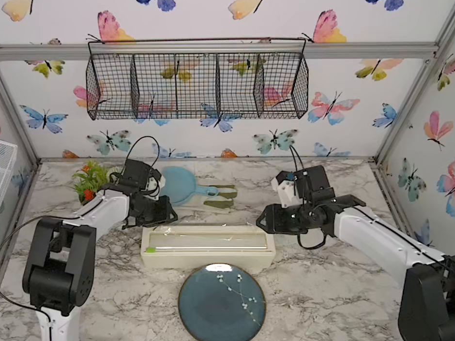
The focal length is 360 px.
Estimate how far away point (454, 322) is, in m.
0.48
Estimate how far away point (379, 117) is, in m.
1.15
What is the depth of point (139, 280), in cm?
95.8
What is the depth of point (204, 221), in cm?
107.8
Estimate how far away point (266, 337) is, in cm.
86.5
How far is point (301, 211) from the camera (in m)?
0.77
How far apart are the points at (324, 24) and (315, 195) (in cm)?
48.5
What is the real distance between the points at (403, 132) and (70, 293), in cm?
109.4
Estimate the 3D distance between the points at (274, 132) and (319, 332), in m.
0.62
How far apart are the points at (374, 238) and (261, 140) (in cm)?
69.0
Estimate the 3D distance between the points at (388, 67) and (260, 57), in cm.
37.8
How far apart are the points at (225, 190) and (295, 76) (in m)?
0.39
